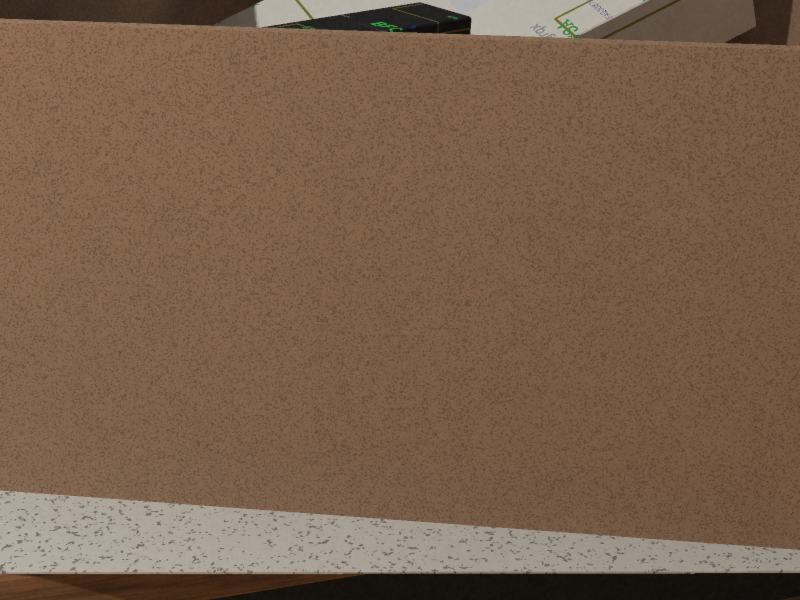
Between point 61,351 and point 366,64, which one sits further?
point 61,351

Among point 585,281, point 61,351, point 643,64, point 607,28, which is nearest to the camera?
point 643,64

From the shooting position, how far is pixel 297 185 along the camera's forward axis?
1.912ft

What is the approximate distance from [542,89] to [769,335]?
0.456 ft

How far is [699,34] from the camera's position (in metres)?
0.83

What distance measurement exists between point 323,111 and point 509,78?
7.6cm

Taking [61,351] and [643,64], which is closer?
[643,64]

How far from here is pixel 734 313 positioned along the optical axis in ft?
1.90

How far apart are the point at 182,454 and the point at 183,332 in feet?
0.20

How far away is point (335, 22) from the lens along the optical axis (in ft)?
2.29

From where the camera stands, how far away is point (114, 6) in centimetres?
79.7

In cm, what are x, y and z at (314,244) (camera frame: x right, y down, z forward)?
(-3.6, -2.3, 59.2)

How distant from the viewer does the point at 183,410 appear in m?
0.63

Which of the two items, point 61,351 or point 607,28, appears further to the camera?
point 607,28

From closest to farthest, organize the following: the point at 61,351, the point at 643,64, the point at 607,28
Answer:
the point at 643,64 → the point at 61,351 → the point at 607,28

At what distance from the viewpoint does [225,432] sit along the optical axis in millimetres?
634

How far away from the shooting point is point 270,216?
0.59m

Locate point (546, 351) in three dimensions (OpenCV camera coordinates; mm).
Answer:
(62, 22, 598)

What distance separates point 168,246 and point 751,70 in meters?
0.25

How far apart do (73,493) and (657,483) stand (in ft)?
0.87

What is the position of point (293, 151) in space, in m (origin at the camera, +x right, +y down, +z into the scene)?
(-0.043, -0.060, 0.577)

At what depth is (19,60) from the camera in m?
0.58
